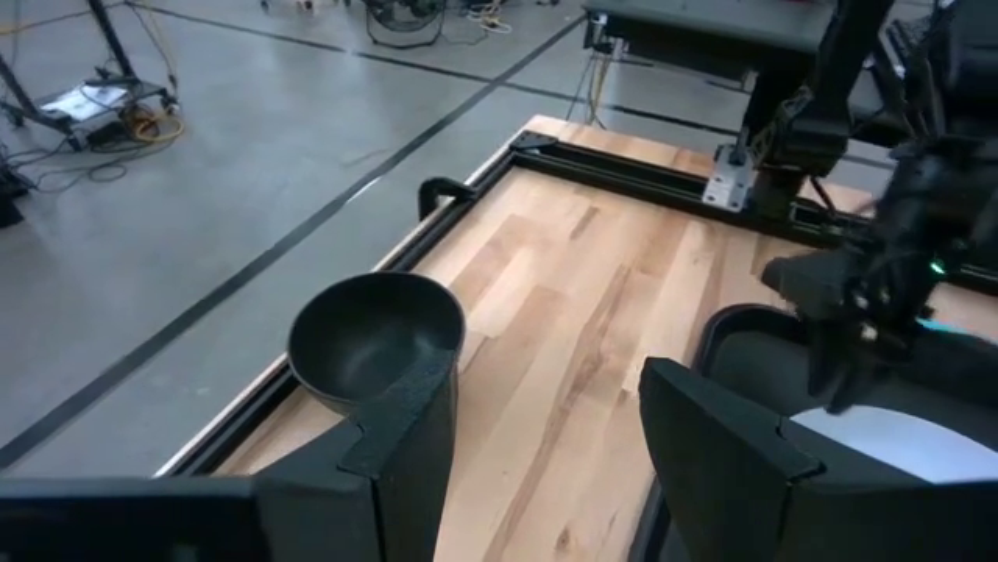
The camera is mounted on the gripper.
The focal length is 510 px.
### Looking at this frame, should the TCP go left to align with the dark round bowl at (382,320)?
Yes

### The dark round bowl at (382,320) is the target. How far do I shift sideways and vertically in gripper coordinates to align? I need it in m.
Left 0.129 metres and down 0.144 metres

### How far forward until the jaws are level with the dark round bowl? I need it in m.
Approximately 0.353 metres

